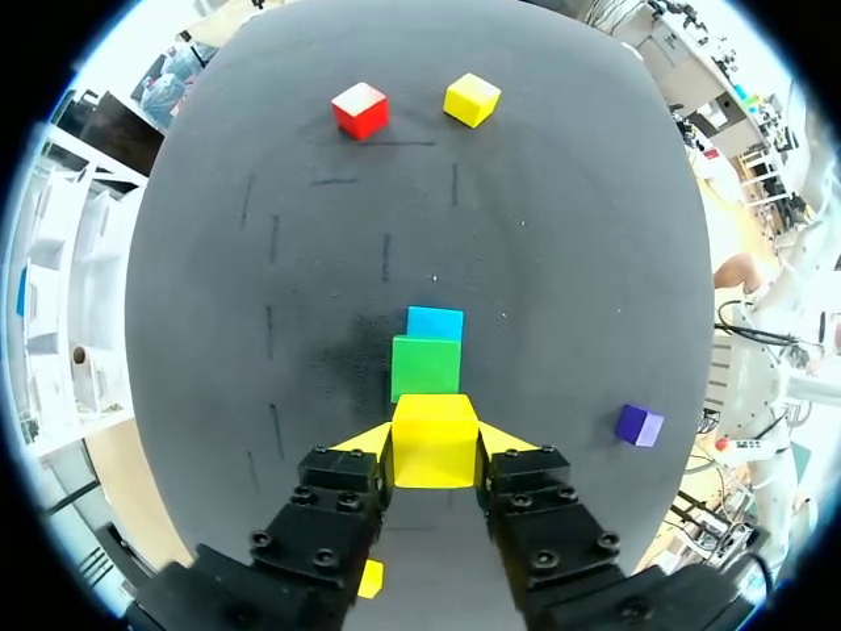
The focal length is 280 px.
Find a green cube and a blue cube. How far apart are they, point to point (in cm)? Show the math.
Green cube: at (426, 368), depth: about 11.9 cm
Blue cube: at (434, 322), depth: about 15.1 cm
Difference in the image plane: about 2.0 cm
Depth difference = 15.1 - 11.9 = 3.2 cm
Total distance = sqrt(difference in the image plane^2 + depth difference^2) = sqrt(2.0^2 + 3.2^2) = 3.8 cm
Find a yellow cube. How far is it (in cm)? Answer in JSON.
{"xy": [434, 427], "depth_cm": 9.2}
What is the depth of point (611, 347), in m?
0.19
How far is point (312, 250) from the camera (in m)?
0.17
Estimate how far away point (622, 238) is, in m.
0.19
